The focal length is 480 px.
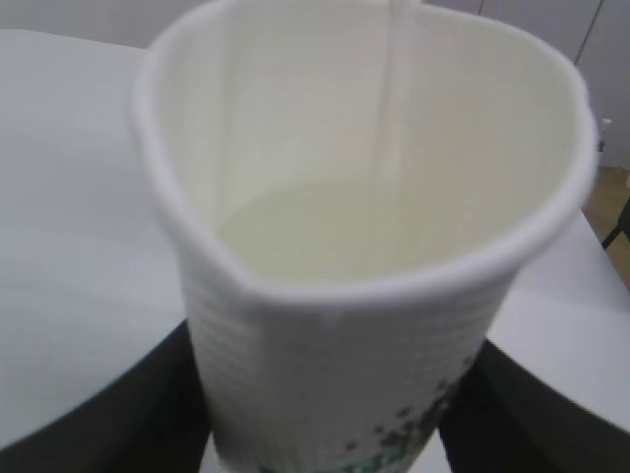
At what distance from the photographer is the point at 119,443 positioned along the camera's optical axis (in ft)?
0.220

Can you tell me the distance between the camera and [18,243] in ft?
0.745

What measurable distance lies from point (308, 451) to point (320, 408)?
13 millimetres

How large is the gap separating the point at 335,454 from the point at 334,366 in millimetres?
24

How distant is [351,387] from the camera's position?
0.066 metres

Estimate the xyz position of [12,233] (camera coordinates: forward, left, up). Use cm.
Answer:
(23.2, 14.4, -0.6)

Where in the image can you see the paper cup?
[335, 355]

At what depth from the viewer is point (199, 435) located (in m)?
0.104

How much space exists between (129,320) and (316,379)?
15.6 centimetres

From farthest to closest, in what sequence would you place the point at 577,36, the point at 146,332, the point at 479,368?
the point at 577,36 → the point at 146,332 → the point at 479,368

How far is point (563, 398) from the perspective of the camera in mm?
82

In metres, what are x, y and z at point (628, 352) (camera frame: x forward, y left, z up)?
(0.219, -0.140, -0.059)

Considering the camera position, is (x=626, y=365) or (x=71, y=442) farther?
(x=626, y=365)

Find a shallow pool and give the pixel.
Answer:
(325, 231)

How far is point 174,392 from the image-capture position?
8.8 cm

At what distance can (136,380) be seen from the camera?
0.085 m

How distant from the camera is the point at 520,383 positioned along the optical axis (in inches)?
3.34

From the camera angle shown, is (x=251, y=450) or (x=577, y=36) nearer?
(x=251, y=450)

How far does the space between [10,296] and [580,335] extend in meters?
0.249
